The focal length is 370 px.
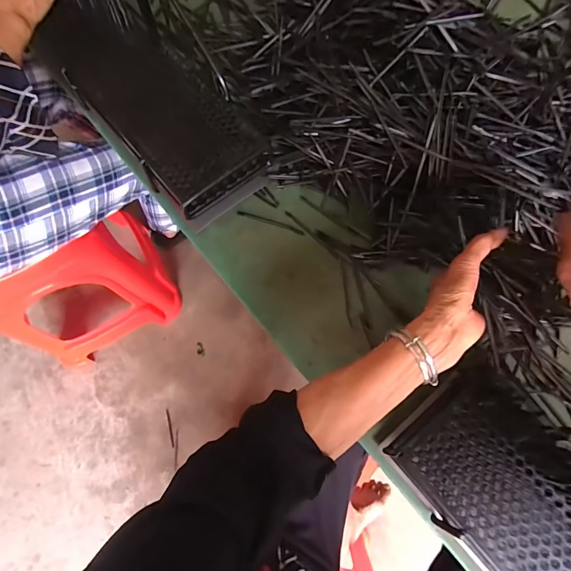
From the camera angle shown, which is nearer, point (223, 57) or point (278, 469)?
point (278, 469)

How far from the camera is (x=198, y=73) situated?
0.671 metres

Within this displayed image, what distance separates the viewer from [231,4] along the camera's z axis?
71.2cm

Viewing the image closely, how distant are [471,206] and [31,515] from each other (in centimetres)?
130.9

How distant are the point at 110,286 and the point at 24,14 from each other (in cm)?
56.3

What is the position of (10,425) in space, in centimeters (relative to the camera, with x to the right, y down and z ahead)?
(-80.9, 41.4, 105.9)

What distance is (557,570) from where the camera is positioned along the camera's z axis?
337 millimetres

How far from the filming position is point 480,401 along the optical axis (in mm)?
383

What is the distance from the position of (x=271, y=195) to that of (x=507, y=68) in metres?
0.351

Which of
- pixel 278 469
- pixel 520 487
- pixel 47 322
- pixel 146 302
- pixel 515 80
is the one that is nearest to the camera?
pixel 278 469

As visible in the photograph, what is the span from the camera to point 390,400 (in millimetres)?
336

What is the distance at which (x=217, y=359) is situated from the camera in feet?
3.598

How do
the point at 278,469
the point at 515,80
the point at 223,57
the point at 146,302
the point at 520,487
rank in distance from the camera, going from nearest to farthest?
the point at 278,469
the point at 520,487
the point at 515,80
the point at 223,57
the point at 146,302

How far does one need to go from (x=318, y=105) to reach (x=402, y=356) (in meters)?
0.408

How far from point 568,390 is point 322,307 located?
12.82 inches

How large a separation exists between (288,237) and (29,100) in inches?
16.42

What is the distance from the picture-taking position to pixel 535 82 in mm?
508

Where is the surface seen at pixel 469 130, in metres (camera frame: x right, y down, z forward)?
(0.247, -0.207, 0.510)

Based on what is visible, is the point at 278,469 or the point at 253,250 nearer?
the point at 278,469

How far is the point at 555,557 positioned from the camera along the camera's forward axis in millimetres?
340

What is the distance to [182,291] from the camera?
3.765 feet

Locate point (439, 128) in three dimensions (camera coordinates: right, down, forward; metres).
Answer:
(0.203, -0.207, 0.502)

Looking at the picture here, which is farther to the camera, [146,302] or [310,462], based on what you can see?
[146,302]
